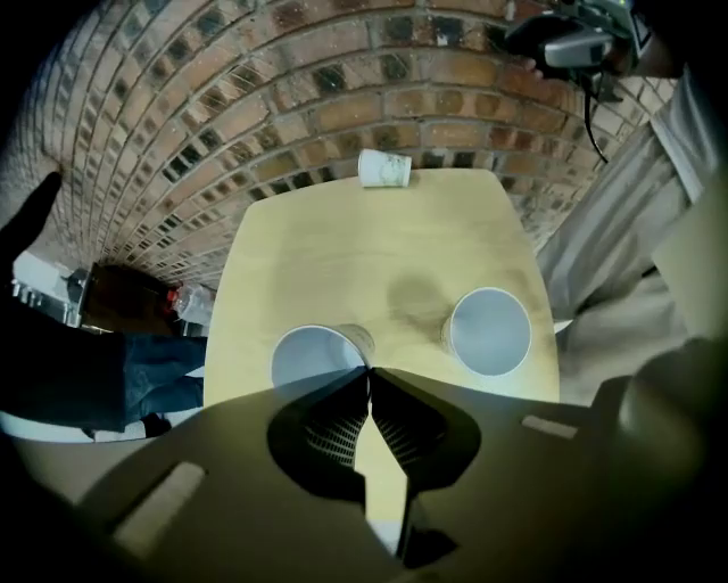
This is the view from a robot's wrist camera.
The range from the camera to the wooden table at pixel (340, 263) is 26.6 centimetres.
The real-world distance between the wooden table at pixel (340, 263) and the point at (518, 325) is approximately 23.7 centimetres.
Of the point at (431, 227) and the point at (306, 223), the one sitting further away is the point at (306, 223).
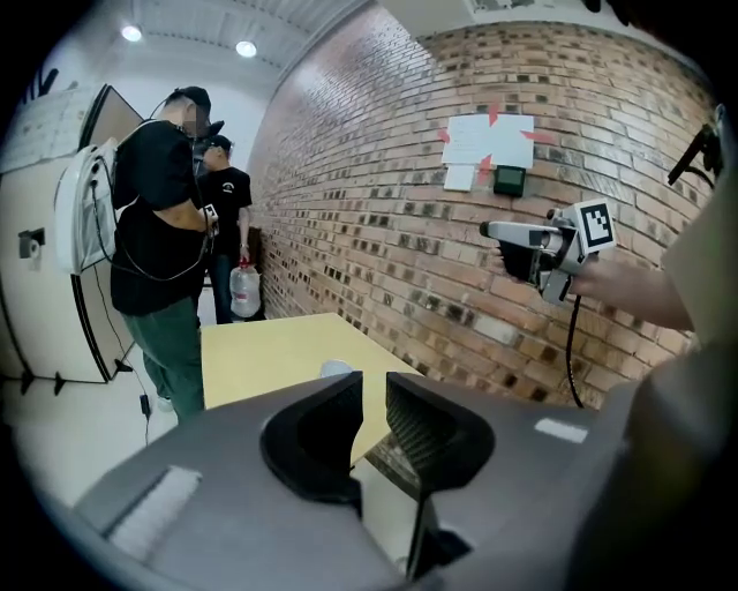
The range from the camera to the cup at pixel (334, 367) is 40.3 centimetres.
The real-world distance between the point at (246, 154) and the table at pixel (264, 346) is approximately 556.1 centimetres.
Of the table at pixel (264, 346) and the point at (309, 162), the one sitting further away is the point at (309, 162).
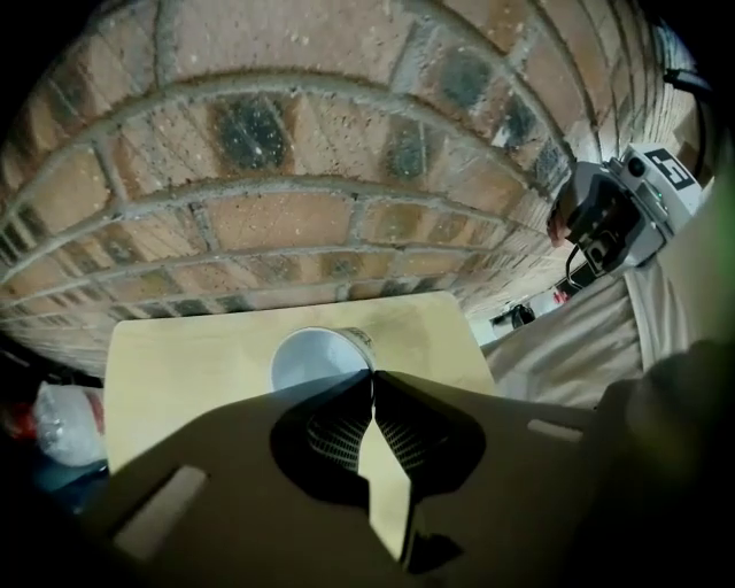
The range from the camera to the point at (264, 221) is 11.4 centimetres.
The real-world distance between the point at (440, 182) and the point at (285, 245) is approximately 14.3 centimetres.
Of the point at (440, 182) and the point at (292, 182), the one sitting further away is the point at (440, 182).
